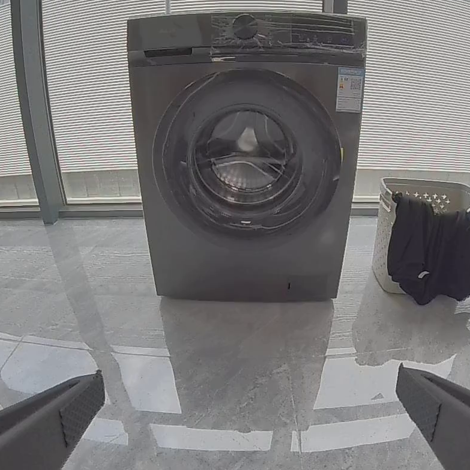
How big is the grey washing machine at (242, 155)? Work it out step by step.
Physical size ~ 58.0 cm
Edges: (137, 153), (356, 158)
Size in the image = sqrt((356 - 137)**2 + (158 - 153)**2) = 219 px
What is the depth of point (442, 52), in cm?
134.0
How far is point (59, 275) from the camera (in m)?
1.13
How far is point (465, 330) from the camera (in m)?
0.82
